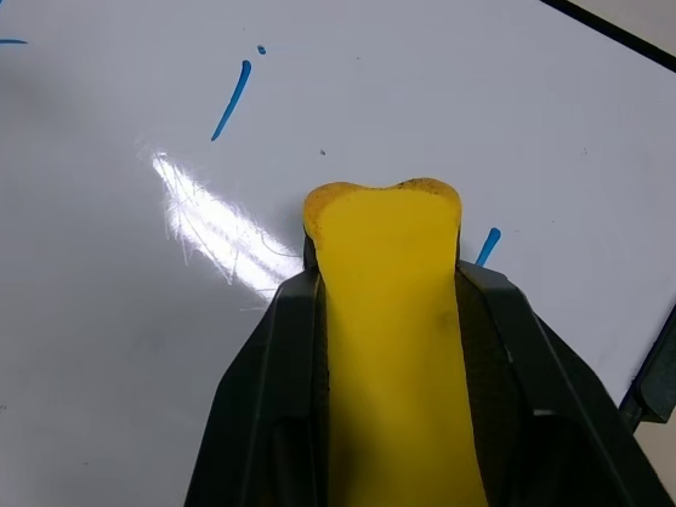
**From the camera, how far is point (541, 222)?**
12.8 centimetres

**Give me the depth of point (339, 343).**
9.1 centimetres

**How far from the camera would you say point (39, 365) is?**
11.8 centimetres

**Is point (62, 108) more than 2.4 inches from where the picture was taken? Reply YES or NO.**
YES

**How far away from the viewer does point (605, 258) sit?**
12.3 centimetres

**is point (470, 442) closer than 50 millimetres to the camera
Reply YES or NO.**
NO

